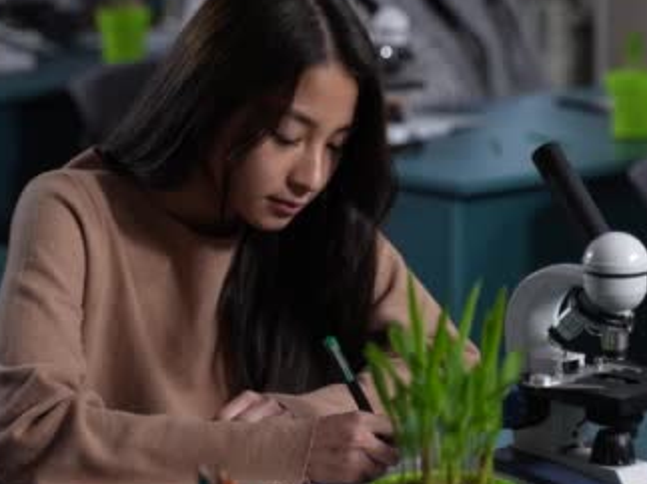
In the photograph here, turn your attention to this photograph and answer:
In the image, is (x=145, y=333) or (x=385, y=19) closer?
(x=145, y=333)

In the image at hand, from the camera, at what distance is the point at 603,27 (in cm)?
529

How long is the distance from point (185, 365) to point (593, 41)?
12.3 ft

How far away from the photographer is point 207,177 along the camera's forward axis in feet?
6.11

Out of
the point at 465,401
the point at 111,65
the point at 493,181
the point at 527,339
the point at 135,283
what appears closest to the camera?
the point at 465,401

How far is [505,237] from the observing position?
324cm

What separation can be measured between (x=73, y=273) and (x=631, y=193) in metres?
1.84

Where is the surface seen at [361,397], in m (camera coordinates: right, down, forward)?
(0.04, 0.15, 1.75)

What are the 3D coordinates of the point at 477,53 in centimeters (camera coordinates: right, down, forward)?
(38, -47, 459)

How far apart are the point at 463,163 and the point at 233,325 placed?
1.45 m

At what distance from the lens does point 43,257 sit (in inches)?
69.0

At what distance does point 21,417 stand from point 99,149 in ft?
1.10

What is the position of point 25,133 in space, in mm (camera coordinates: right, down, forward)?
(-711, -260, 4409)

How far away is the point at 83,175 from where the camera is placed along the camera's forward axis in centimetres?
184

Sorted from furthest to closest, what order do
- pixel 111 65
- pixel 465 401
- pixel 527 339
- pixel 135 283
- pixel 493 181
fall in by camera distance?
pixel 111 65, pixel 493 181, pixel 135 283, pixel 527 339, pixel 465 401

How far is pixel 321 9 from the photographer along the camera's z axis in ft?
5.93

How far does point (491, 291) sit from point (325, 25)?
60.8 inches

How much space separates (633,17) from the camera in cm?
520

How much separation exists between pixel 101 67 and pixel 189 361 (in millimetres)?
2423

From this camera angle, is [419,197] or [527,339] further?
[419,197]

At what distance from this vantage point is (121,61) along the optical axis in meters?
4.65

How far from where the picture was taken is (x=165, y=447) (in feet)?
5.37

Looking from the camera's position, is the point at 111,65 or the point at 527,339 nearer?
the point at 527,339
